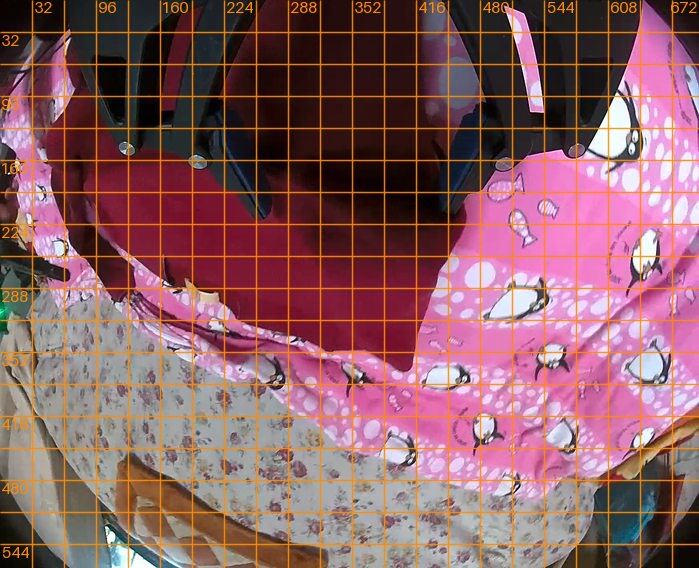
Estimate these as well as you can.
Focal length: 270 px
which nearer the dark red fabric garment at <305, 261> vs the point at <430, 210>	the point at <430, 210>
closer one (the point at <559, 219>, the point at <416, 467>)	the point at <559, 219>
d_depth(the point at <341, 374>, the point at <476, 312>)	0.134 m
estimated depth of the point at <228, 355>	0.290 m
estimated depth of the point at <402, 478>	0.301 m
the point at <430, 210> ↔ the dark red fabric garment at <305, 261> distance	0.078 m
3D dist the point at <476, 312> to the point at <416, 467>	0.233 m
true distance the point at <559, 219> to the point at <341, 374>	0.283 m
